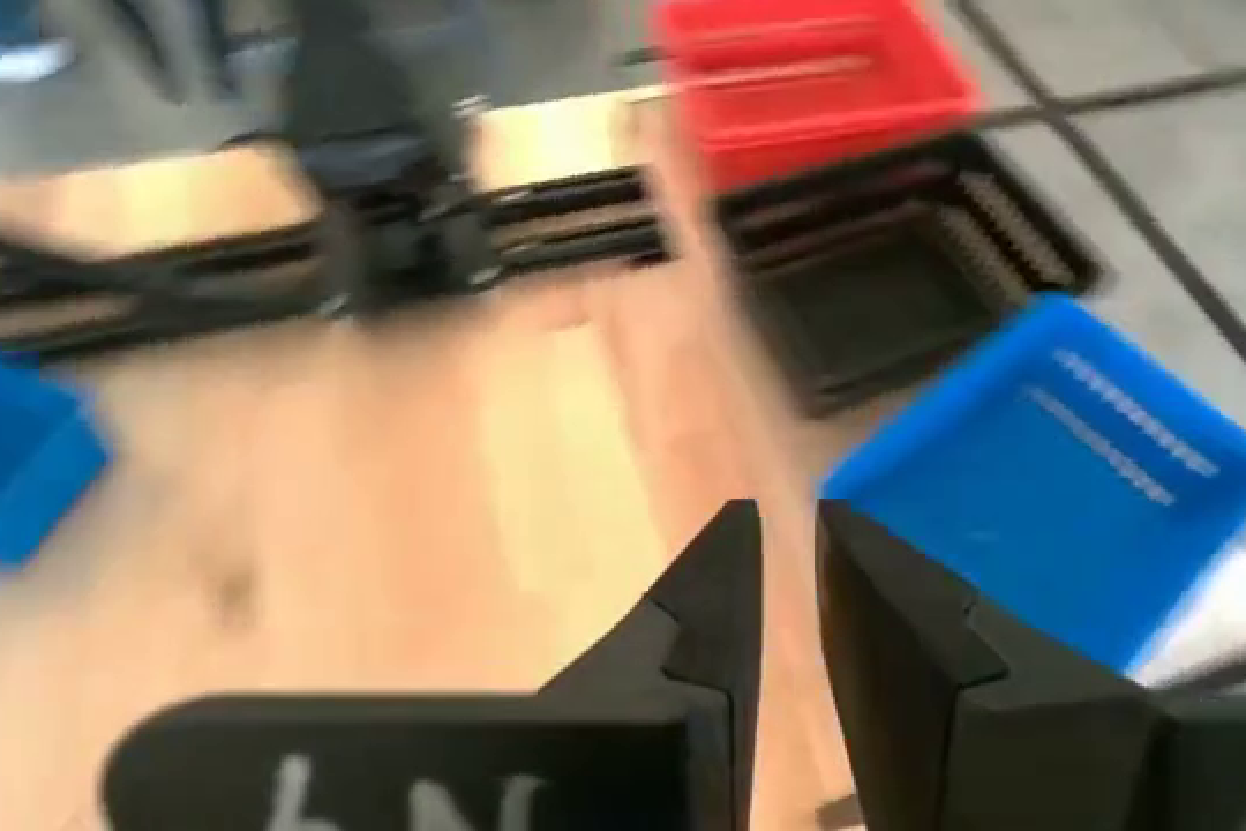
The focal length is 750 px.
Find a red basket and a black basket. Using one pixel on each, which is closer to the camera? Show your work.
Red basket: at (813, 81), depth ≈ 48.0 cm
Black basket: at (896, 245), depth ≈ 43.1 cm
Depths: 43.1 < 48.0
Closer to the camera: black basket
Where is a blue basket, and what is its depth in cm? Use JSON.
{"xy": [1060, 474], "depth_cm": 34.7}
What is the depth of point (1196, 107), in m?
2.060
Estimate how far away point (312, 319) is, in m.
0.550
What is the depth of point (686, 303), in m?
0.582
